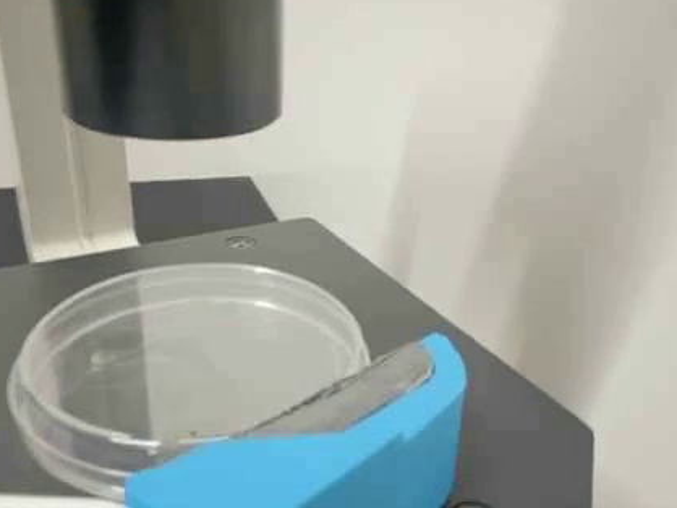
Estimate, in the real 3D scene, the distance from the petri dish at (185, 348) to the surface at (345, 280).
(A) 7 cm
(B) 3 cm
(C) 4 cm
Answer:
A
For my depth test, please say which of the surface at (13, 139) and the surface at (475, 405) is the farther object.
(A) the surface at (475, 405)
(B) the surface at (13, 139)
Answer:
B
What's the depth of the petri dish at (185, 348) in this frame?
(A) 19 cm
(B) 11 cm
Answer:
A
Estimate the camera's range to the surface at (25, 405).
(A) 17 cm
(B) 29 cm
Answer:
A
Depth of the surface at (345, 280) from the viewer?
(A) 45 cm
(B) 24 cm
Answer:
B
